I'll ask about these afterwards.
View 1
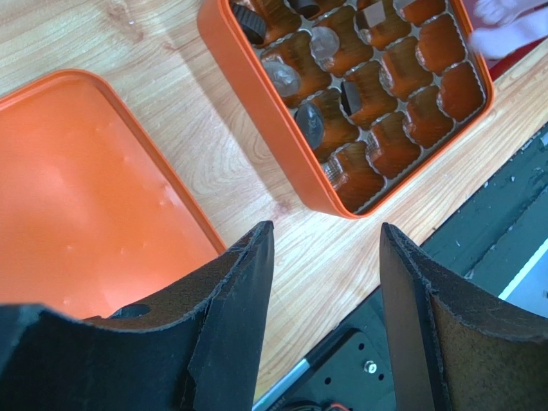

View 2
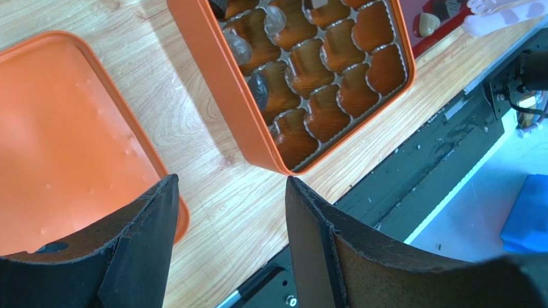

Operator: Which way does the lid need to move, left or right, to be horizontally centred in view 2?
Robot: right
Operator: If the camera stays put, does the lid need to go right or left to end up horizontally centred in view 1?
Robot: right
